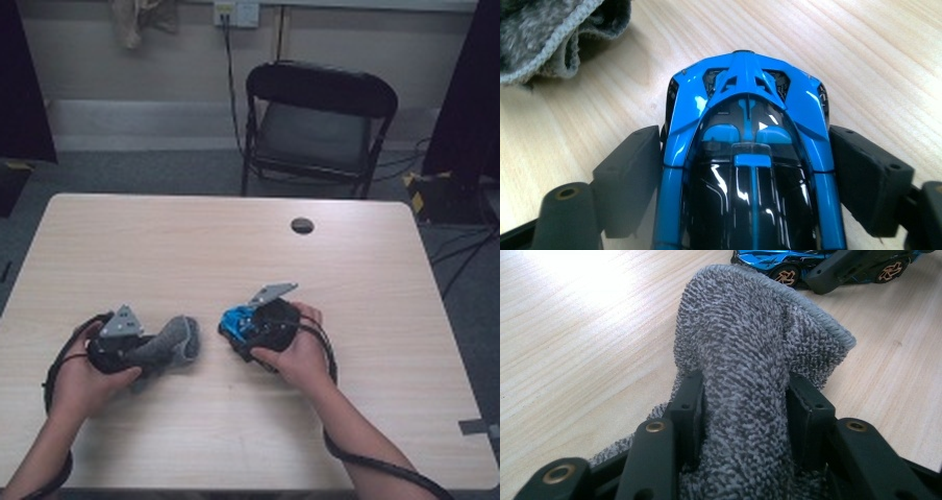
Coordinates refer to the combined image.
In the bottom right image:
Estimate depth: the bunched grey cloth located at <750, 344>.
8.3 centimetres

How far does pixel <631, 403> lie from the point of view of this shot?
12.2 centimetres

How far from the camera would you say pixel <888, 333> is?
15.4 centimetres

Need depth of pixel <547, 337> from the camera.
14.4 centimetres

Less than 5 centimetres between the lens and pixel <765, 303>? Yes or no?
no

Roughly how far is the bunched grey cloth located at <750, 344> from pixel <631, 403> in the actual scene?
7.6 centimetres

